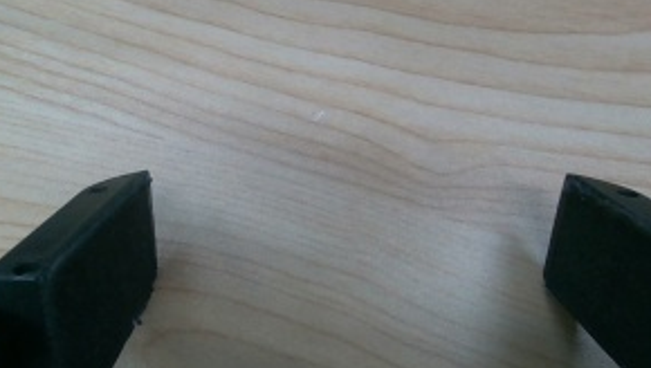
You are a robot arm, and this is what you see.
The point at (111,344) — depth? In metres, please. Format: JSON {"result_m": 0.072}
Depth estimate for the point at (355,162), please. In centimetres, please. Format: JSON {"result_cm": 11.5}
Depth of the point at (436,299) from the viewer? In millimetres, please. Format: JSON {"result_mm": 101}
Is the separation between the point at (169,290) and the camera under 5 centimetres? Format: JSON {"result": false}
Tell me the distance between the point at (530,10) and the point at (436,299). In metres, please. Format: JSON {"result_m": 0.089}
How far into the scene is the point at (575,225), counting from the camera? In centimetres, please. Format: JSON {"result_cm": 8.4}
